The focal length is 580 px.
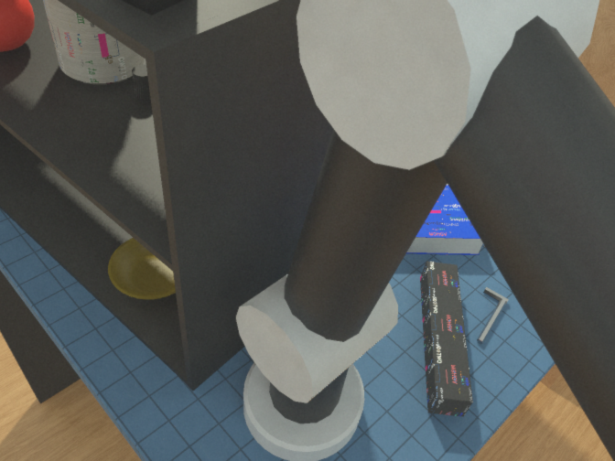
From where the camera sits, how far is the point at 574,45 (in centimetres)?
26.6

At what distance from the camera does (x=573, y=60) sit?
0.23 meters

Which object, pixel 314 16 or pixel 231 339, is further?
pixel 231 339

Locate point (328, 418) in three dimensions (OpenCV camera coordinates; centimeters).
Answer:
(2.1, 19.1, 59.1)

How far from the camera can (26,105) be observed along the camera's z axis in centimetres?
60.5

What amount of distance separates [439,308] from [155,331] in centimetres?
33.3

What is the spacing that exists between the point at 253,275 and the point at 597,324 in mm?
422

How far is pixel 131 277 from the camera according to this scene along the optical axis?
713 millimetres

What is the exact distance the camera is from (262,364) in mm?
516

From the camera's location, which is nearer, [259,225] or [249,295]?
[259,225]

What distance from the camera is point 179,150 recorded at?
0.40 metres

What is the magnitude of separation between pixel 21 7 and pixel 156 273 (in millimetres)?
324

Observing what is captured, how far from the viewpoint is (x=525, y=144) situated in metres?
0.21

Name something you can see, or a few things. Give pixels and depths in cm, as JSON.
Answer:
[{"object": "hex key", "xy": [493, 316], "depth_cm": 72.8}, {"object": "box", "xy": [445, 341], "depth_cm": 66.2}, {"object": "cap", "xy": [141, 81], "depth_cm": 61.4}]

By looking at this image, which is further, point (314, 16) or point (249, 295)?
point (249, 295)

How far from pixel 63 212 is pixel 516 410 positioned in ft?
4.34

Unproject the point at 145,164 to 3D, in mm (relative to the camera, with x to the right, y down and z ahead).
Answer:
(-154, -63, 563)

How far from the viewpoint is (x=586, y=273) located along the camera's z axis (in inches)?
7.92
